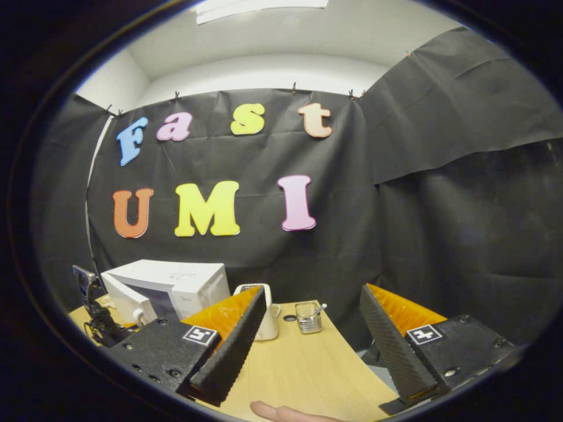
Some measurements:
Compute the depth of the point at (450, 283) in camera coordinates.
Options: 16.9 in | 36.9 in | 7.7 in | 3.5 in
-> 16.9 in
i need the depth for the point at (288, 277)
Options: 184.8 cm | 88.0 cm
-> 88.0 cm
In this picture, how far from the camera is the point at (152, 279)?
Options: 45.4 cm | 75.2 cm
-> 45.4 cm
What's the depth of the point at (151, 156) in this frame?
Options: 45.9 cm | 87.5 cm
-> 87.5 cm
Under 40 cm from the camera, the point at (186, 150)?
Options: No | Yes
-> No
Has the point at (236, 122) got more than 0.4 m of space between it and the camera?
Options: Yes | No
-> Yes
